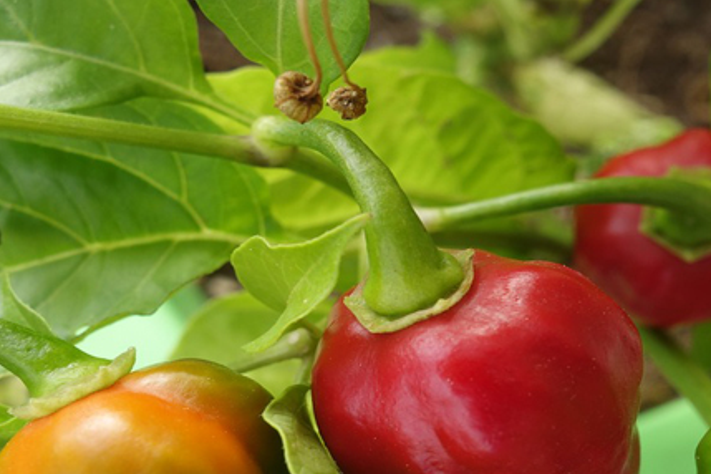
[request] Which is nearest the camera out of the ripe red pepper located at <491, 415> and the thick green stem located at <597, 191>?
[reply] The ripe red pepper
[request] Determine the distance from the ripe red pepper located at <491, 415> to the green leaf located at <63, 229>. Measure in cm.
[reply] 9.5 cm
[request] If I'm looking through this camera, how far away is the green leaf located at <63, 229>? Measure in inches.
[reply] 10.8 in
